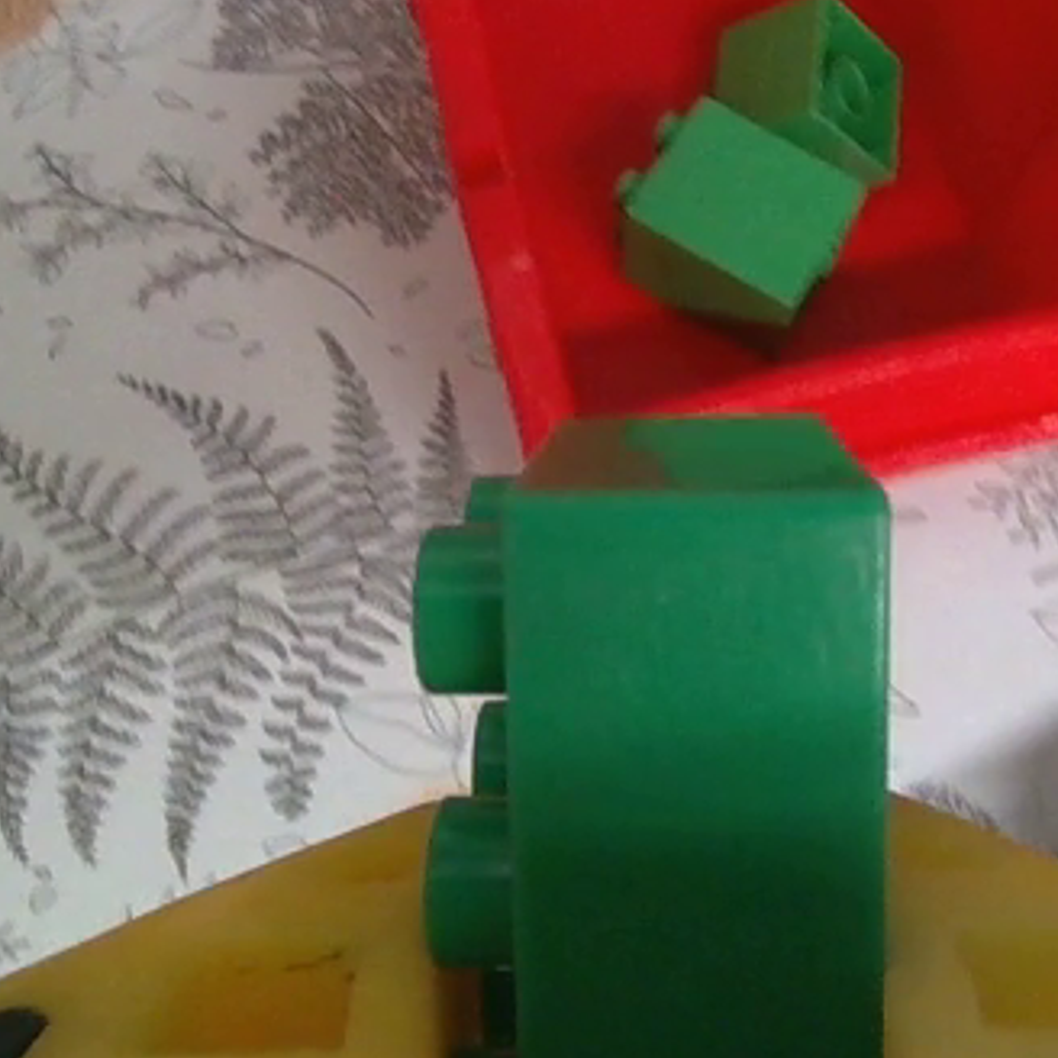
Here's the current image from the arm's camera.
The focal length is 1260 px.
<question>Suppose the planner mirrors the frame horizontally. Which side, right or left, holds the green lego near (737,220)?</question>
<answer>left</answer>
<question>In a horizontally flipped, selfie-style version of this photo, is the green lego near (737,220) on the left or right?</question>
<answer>left</answer>
